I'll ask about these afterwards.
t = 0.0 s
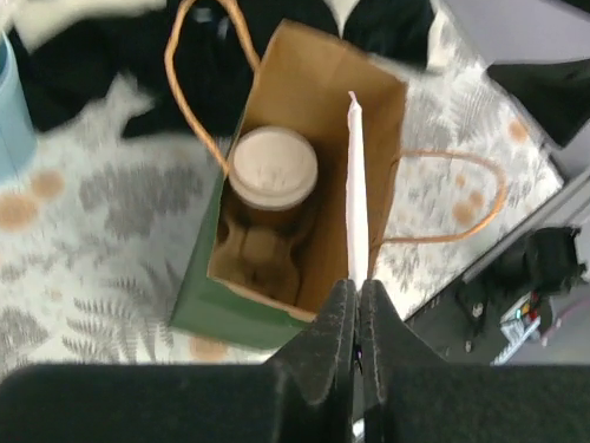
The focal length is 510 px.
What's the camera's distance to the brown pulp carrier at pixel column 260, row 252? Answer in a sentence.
It's 569 millimetres away.
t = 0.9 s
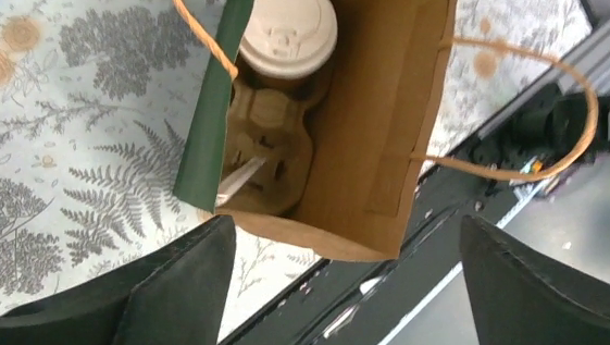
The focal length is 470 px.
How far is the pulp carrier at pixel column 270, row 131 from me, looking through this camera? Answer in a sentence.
I'd estimate 476 millimetres.
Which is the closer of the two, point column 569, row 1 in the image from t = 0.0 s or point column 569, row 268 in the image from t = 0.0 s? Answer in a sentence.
The closer one is point column 569, row 1 in the image from t = 0.0 s.
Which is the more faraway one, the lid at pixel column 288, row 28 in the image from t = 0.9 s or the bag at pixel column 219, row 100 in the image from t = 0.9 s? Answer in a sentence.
The lid is the farther one.
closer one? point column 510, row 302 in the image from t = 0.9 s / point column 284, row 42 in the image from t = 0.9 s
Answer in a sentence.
It looks like point column 510, row 302 in the image from t = 0.9 s is nearer.
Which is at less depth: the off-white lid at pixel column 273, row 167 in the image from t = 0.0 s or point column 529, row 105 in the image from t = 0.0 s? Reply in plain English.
Point column 529, row 105 in the image from t = 0.0 s, it seems.
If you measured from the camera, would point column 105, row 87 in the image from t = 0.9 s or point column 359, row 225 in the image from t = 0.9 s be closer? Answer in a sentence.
That's point column 359, row 225 in the image from t = 0.9 s.
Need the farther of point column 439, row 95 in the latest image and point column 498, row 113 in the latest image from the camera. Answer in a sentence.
I'd go with point column 498, row 113 in the latest image.
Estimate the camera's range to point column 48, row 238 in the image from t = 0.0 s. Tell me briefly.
557 millimetres or so.
